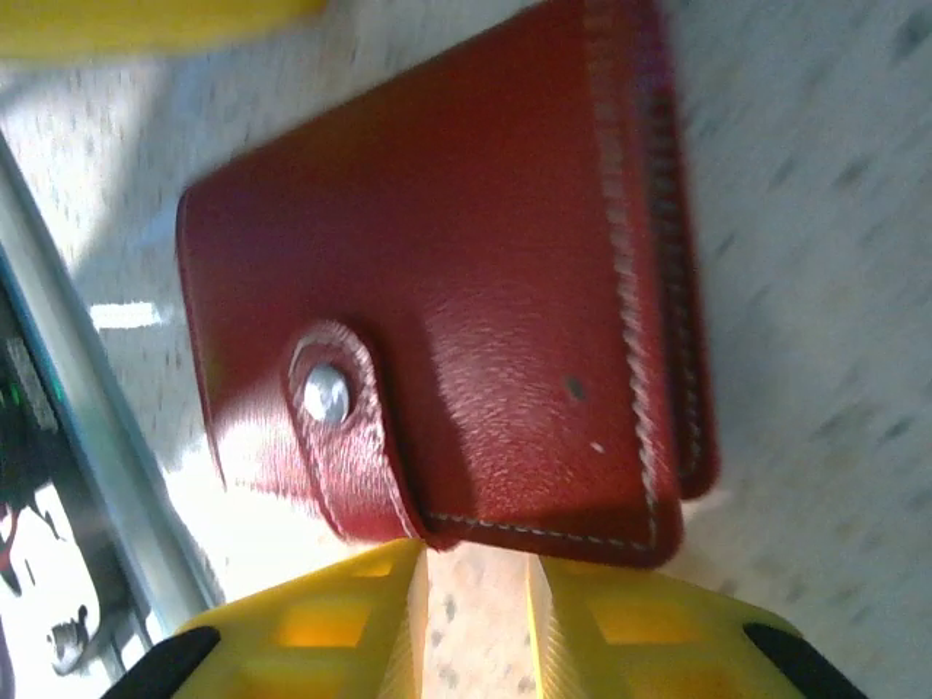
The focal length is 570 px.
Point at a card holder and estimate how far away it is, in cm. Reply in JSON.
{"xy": [439, 291], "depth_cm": 8.2}
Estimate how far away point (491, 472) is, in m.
0.08
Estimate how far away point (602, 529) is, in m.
0.07
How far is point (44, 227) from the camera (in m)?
0.23
